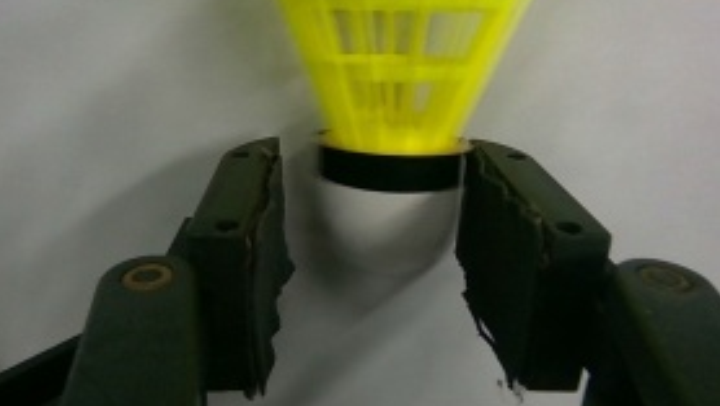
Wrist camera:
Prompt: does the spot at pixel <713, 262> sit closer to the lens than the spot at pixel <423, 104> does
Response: Nope.

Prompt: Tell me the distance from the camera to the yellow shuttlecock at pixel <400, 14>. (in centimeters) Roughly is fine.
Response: I'd estimate 8 cm.

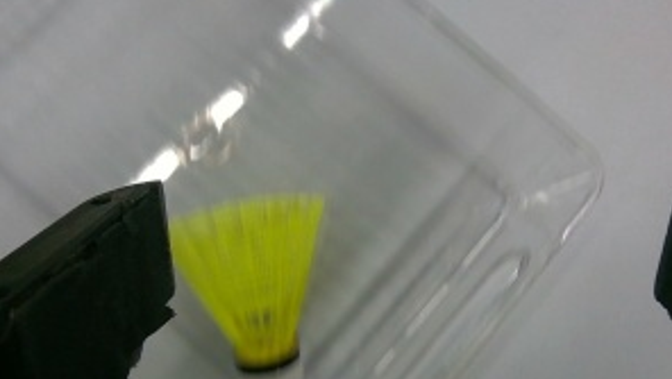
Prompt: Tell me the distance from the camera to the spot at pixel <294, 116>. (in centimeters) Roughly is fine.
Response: I'd estimate 23 cm.

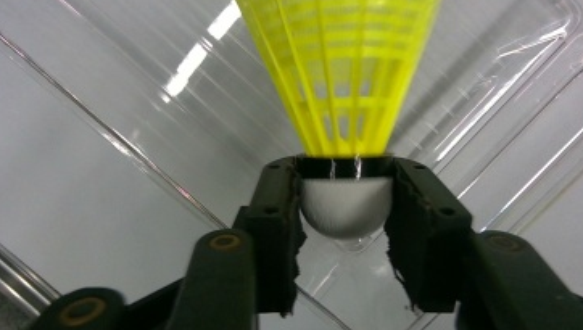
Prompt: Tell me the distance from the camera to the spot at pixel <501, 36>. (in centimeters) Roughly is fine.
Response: I'd estimate 15 cm.

